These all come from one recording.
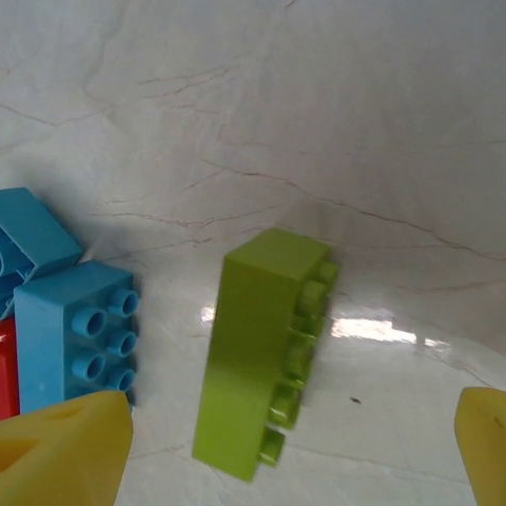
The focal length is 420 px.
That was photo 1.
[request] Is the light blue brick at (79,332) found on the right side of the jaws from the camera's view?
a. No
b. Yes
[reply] a
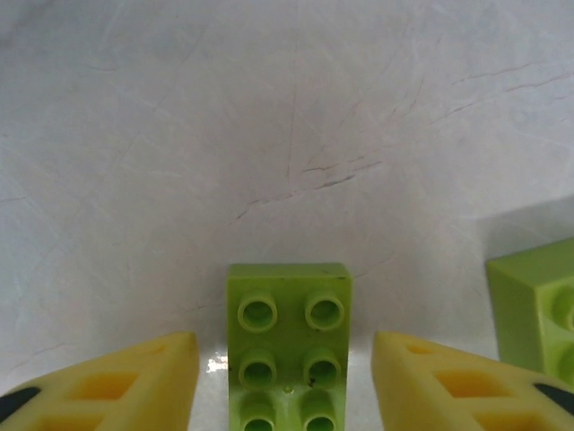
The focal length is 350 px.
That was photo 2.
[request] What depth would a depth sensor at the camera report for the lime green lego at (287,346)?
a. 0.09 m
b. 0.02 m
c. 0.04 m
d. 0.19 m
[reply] a
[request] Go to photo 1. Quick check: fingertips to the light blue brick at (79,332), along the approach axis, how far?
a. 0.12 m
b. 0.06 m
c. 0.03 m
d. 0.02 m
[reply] c
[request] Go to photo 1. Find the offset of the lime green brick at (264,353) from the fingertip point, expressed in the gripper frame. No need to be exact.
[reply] 0.01 m left, 0.01 m up and 0.01 m forward
